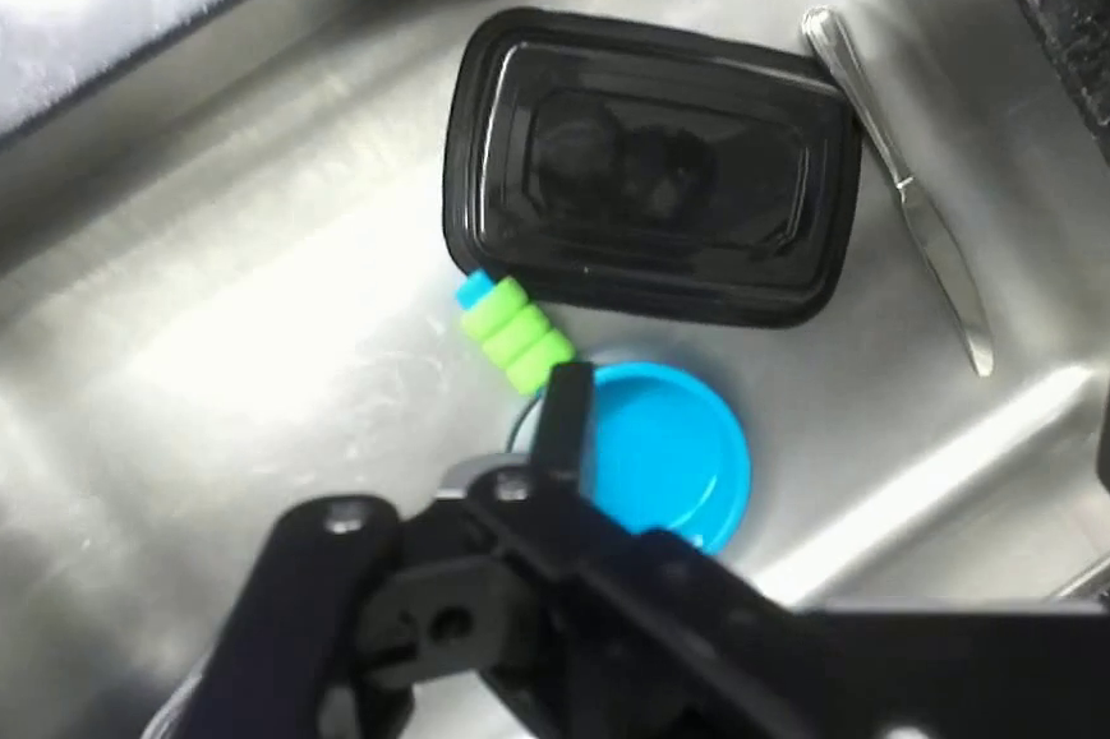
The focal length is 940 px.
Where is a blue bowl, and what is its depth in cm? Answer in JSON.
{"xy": [668, 451], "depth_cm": 52.6}
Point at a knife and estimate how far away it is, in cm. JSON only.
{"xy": [902, 192], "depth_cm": 52.0}
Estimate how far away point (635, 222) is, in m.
0.459
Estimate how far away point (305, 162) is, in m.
0.484
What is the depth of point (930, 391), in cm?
54.1
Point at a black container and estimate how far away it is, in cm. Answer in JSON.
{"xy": [650, 165], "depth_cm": 45.7}
